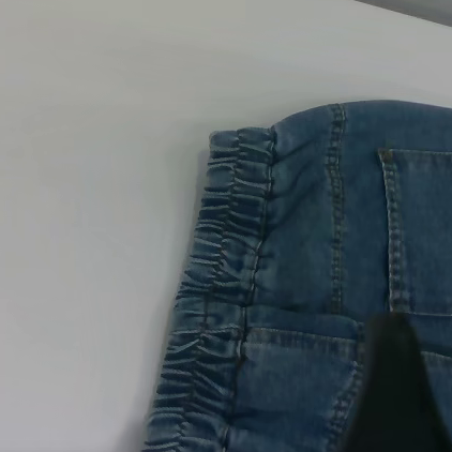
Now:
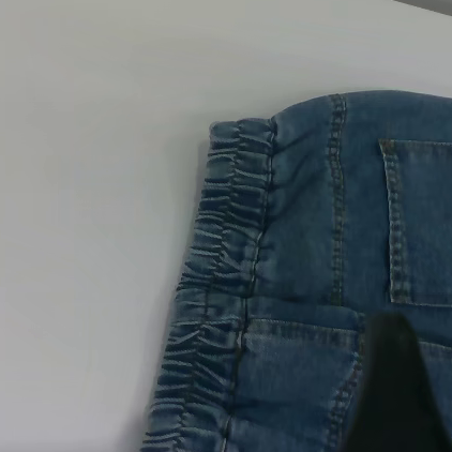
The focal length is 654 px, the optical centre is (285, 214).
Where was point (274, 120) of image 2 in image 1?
[274, 129]
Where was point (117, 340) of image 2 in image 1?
[116, 348]
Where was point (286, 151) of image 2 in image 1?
[286, 160]
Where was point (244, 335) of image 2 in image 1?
[244, 344]
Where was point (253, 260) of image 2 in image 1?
[252, 269]
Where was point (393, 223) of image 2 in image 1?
[392, 232]
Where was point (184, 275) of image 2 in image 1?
[184, 284]
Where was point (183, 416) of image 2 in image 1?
[182, 425]
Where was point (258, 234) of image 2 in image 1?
[258, 242]
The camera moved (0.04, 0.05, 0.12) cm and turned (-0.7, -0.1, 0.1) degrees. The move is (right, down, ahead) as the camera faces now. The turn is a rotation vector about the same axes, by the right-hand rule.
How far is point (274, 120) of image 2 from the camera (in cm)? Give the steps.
Match in image 1: (274, 129)
Lens distortion: small
Corrected for the turn = (274, 129) rotated by (0.7, 0.1, -0.1) degrees = (275, 121)
Parallax in x = 275 − 274 = 1 px, too small to triangulate
Depth ≈ 41.7 cm
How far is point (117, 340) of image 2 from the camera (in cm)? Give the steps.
Match in image 1: (116, 348)
Lens distortion: small
Corrected for the turn = (116, 348) rotated by (0.7, 0.1, -0.1) degrees = (118, 340)
Parallax in x = 118 − 117 = 1 px, too small to triangulate
Depth ≈ 36.6 cm
